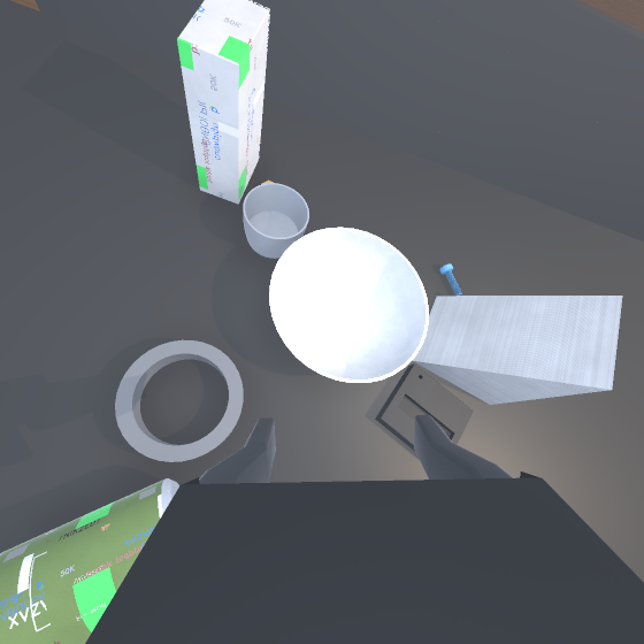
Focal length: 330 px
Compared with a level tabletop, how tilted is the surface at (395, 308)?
50°

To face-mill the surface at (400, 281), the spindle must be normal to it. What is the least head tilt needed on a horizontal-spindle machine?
25°

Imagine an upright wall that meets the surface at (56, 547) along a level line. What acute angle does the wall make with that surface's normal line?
47°

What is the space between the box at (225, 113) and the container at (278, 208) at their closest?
0.02 m

